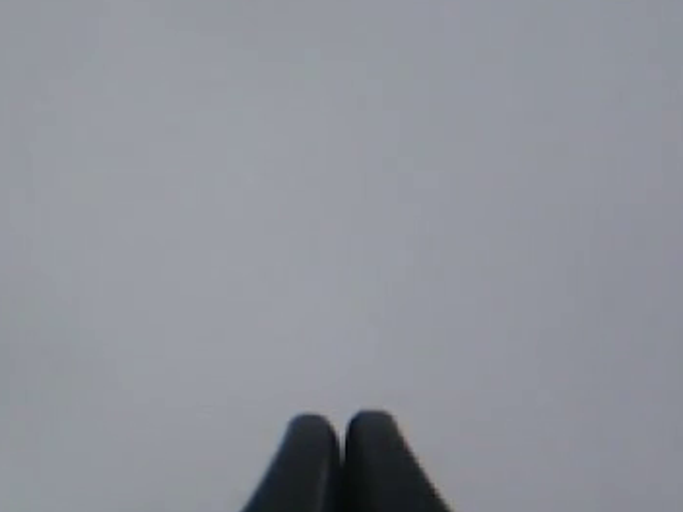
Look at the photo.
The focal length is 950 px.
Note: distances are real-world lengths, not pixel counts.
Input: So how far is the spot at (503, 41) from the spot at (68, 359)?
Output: About 35.0 centimetres, straight-line.
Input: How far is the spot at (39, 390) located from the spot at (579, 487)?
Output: Somewhere around 36.9 centimetres.
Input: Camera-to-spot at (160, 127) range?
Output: Approximately 60.3 centimetres.
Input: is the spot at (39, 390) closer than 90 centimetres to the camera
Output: Yes
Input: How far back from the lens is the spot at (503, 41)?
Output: 57.5 centimetres, roughly.
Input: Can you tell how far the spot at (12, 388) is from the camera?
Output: Around 65.1 centimetres.
